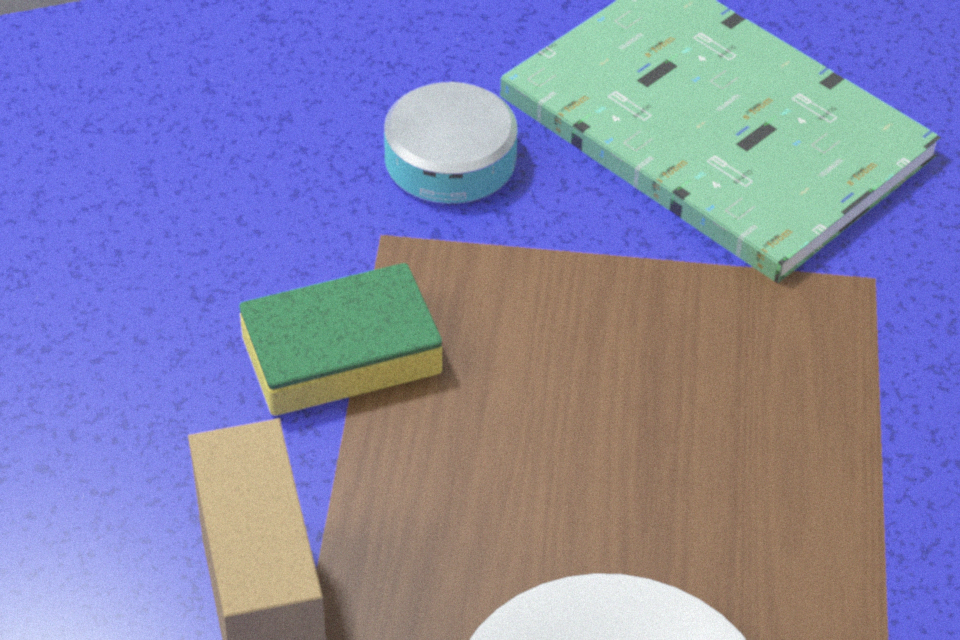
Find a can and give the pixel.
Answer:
(450, 142)

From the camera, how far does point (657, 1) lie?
56.03 inches

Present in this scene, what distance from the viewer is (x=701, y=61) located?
1.382 m

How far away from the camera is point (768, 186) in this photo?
4.272 ft

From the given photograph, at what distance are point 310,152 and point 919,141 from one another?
0.396 meters

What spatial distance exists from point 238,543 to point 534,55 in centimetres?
49.2

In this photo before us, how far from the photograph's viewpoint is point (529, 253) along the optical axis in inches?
50.49

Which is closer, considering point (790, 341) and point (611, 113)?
point (790, 341)

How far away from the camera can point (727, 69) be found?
4.517 feet

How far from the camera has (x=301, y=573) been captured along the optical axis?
39.51 inches

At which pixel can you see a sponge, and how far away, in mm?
(340, 338), 1192 mm

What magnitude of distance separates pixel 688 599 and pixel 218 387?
308mm

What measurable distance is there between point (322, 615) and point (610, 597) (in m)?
0.171

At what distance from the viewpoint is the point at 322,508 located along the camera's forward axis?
1.148 meters

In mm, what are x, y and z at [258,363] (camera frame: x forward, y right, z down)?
(1189, -128, 25)

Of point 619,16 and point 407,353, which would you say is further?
point 619,16

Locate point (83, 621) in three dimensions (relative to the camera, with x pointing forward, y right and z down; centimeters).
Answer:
(109.5, -21.1, 16.1)

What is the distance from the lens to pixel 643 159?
131.7 centimetres

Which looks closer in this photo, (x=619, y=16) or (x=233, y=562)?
(x=233, y=562)
